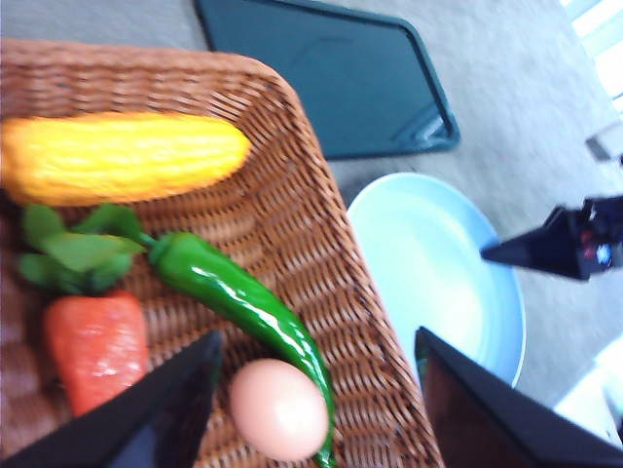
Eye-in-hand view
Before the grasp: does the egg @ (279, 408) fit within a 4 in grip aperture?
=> Yes
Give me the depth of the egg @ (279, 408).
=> Approximately 22.4 cm
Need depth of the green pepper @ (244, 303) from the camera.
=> Approximately 24.3 cm
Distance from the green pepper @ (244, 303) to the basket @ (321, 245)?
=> Approximately 6.3 cm
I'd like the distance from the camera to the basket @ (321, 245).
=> Approximately 27.8 cm
